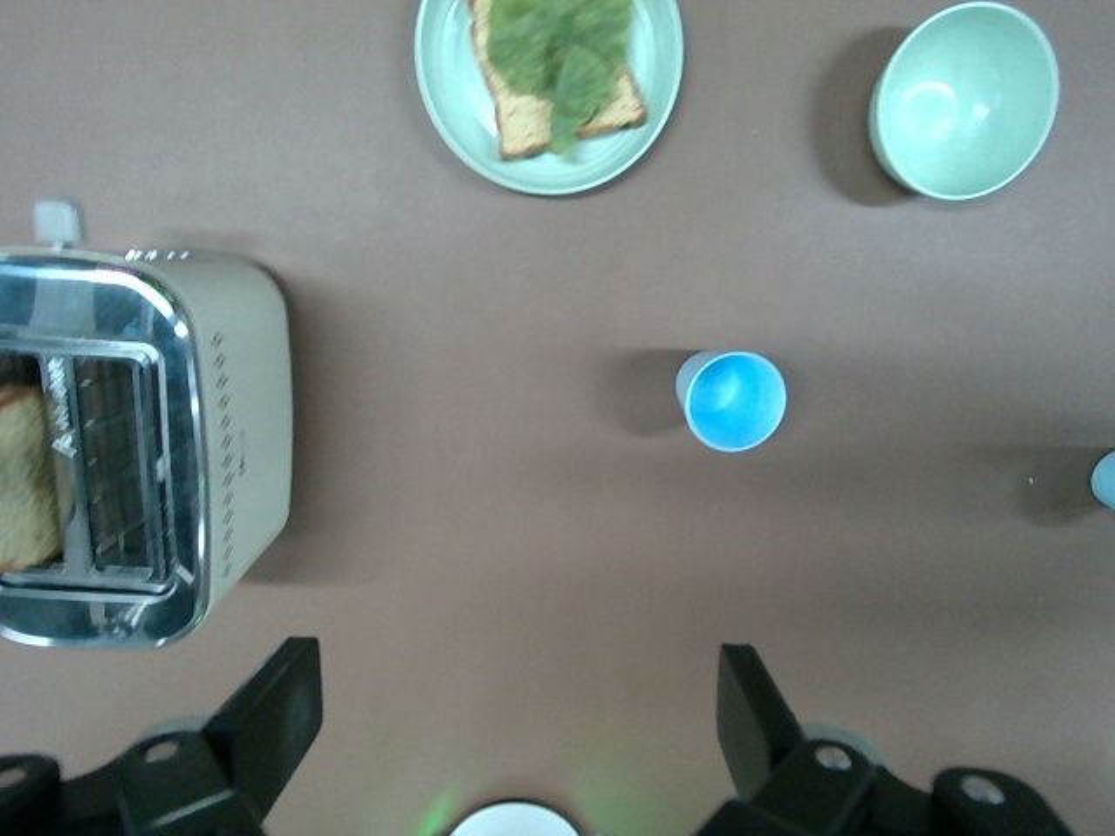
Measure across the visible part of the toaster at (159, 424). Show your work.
Actual size: about 17.4 cm
Endpoints: (46, 424), (291, 424)
Apparent size = 291 - 46 = 245 px
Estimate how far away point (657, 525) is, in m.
0.63
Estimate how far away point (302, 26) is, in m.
0.51
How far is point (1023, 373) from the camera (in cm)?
60.7
